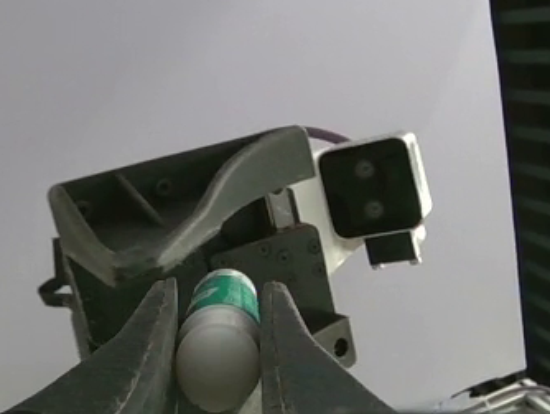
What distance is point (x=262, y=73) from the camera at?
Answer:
77.3 centimetres, roughly.
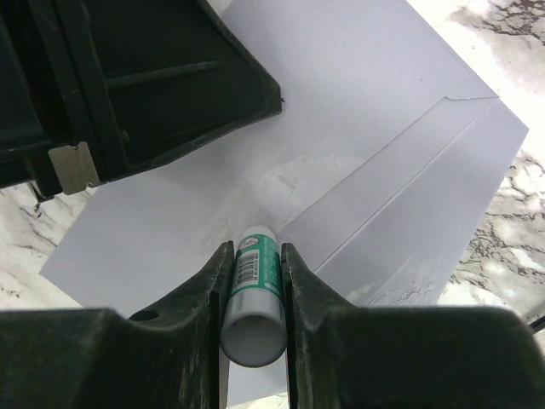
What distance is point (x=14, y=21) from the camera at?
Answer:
6.6 centimetres, roughly.
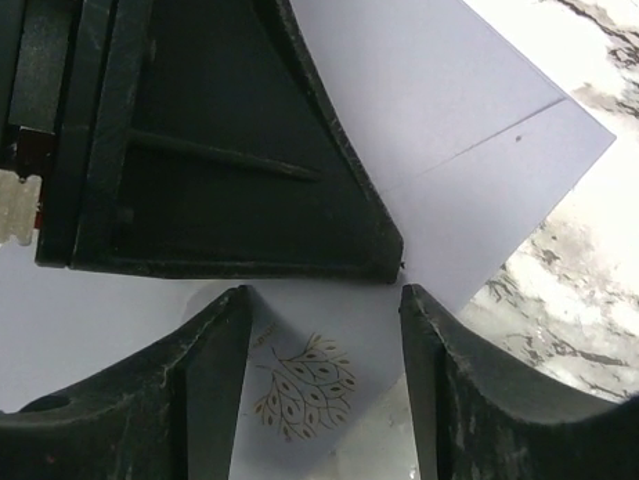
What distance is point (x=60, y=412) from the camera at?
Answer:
7.0 centimetres, roughly.
